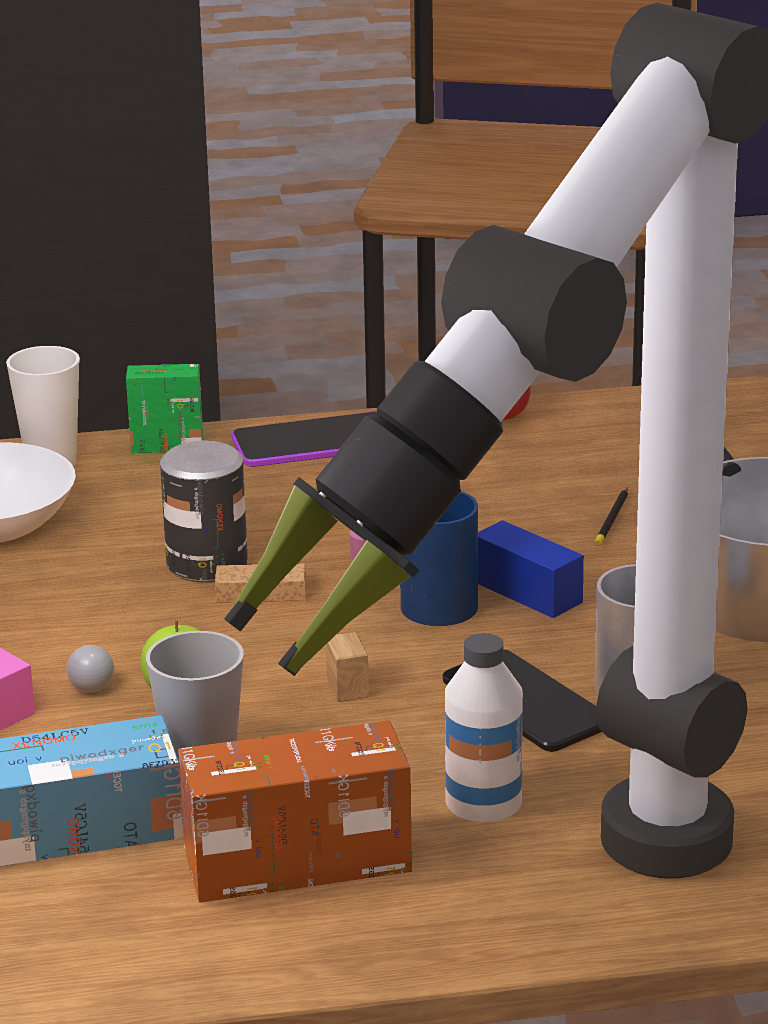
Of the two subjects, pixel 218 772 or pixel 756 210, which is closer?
pixel 218 772

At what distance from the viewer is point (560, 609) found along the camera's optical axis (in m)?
2.29

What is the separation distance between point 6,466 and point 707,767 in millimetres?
880

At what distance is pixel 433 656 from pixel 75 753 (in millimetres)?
380

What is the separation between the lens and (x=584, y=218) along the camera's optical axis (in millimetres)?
1582

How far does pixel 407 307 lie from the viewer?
4.49 m

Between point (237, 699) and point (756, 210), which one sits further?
point (756, 210)

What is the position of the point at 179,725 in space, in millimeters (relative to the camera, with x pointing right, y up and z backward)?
(-158, -165, -2032)

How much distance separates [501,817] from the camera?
6.608ft

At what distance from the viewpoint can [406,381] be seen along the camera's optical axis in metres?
1.56

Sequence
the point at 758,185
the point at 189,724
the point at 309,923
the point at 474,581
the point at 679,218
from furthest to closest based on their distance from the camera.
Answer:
the point at 758,185 → the point at 474,581 → the point at 189,724 → the point at 309,923 → the point at 679,218

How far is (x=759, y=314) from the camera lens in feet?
14.56

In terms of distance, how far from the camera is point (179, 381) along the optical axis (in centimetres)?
256.4

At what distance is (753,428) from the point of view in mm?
2625

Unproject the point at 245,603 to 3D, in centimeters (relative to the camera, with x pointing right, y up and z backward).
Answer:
(-8.3, -5.5, -157.3)

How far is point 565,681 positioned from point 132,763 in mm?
413

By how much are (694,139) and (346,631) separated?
74.3 centimetres
